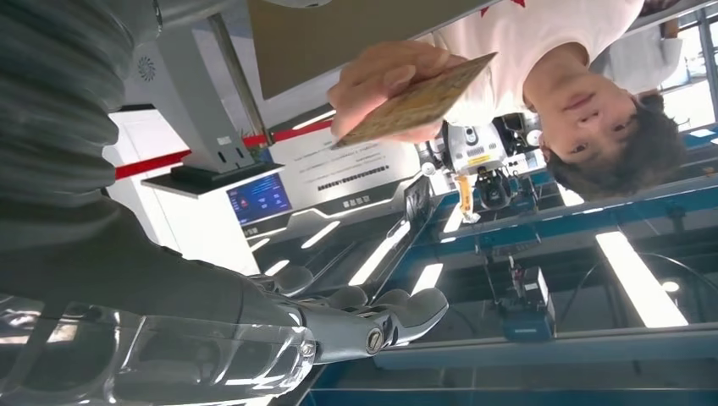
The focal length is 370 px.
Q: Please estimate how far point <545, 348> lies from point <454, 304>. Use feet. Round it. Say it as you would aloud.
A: Four feet.
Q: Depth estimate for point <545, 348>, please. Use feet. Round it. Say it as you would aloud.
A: Seven feet.
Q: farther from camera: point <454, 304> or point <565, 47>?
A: Point <454, 304>.
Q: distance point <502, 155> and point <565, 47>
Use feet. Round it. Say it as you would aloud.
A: Four feet.
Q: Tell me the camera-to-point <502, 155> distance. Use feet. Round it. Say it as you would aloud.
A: Six feet.
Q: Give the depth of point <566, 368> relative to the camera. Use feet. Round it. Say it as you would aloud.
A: Six feet.
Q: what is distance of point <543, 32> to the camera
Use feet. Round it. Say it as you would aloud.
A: Two feet.
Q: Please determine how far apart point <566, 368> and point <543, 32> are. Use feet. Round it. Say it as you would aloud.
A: Six feet.
